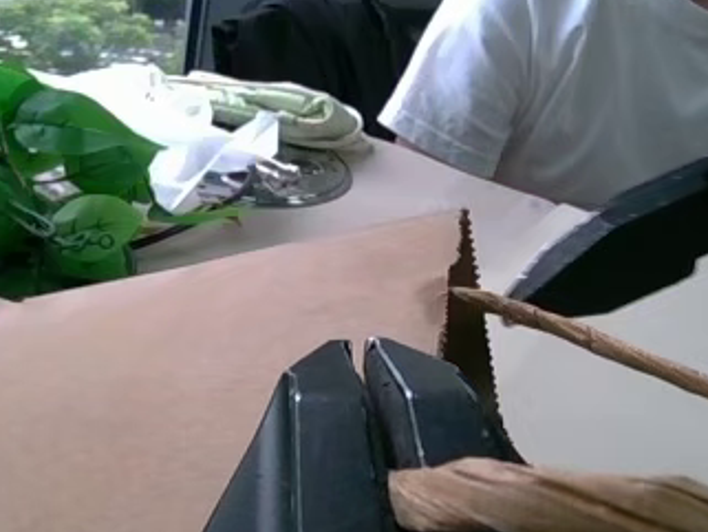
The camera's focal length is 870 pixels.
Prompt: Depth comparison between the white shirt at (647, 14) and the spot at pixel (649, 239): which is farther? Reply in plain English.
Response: In terms of distance to the camera, between the white shirt at (647, 14) and the spot at pixel (649, 239) the larger belongs to the white shirt at (647, 14).

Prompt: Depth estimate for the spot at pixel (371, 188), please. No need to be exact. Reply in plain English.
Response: The spot at pixel (371, 188) is at a depth of 72 centimeters.

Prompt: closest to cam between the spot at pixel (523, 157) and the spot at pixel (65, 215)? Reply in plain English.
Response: Of the spot at pixel (523, 157) and the spot at pixel (65, 215), the lower depth value goes to the spot at pixel (65, 215).

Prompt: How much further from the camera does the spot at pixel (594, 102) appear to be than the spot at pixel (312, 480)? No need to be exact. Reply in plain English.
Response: Behind the spot at pixel (312, 480), at a greater camera distance, sits the spot at pixel (594, 102), by 80 centimeters.

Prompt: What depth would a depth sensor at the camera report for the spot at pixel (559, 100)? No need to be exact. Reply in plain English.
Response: The spot at pixel (559, 100) has a depth from the camera of 87 centimeters.

